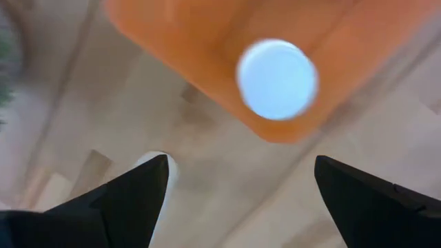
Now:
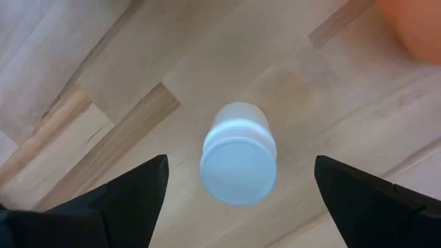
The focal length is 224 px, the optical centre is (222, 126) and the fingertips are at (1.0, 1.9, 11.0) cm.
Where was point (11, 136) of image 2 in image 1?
[7, 204]
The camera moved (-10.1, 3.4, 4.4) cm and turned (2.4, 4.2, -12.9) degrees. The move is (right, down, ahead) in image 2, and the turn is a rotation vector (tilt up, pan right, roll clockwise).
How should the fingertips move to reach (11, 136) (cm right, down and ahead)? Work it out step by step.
Same point in image 1: (7, 204)
Lens distortion: small
Without the rotation = (7, 204) rotated by (-2.4, -4.2, 12.9) degrees = (-45, 164)
Shift in x = -45 − 11 = -56 px
Pixels from centre = -45 − 222 = -267 px
Depth = (focal length × move right − pixels from centre × move ahead) / shift = (224 × (-10.1) − (-267) × 4.4) / (-56) = (-2262.4 − (-1174.8)) / (-56) = -1087.6 / (-56) = 19.4 cm
Right of the camera ≈ -18.5 cm
Down from the camera ≈ 0.9 cm
Offset = (right, down, depth) − fingertips = (-18.5, 0.9, 19.4) − (1.0, 1.9, 11.0) = (-19.5, -1.0, 8.4) cm
Between the fingers? no
